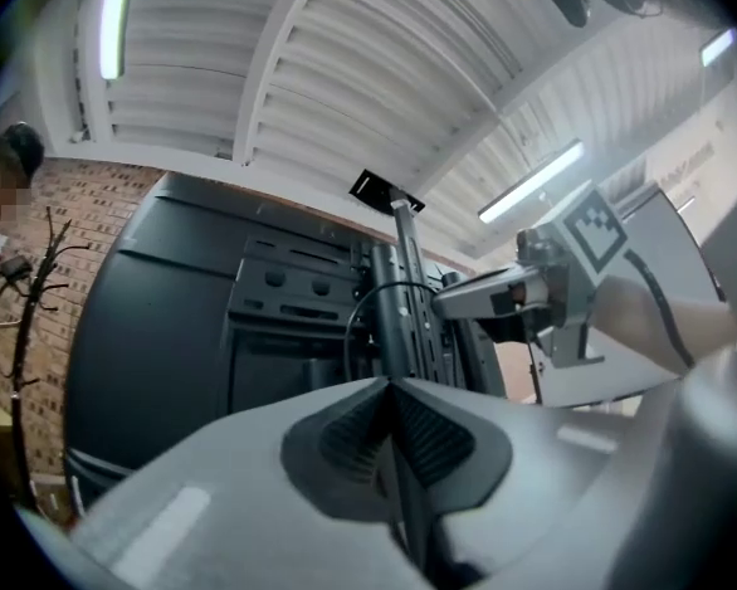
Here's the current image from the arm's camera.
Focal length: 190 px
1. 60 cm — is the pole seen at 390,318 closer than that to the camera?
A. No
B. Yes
B
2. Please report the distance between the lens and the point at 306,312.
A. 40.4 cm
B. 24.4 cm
B
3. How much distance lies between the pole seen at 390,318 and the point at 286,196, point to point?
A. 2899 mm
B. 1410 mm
B
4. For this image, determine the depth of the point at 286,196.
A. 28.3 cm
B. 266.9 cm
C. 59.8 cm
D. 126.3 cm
D
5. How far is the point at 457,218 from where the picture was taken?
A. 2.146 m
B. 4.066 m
A
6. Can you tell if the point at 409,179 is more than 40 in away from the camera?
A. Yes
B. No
A
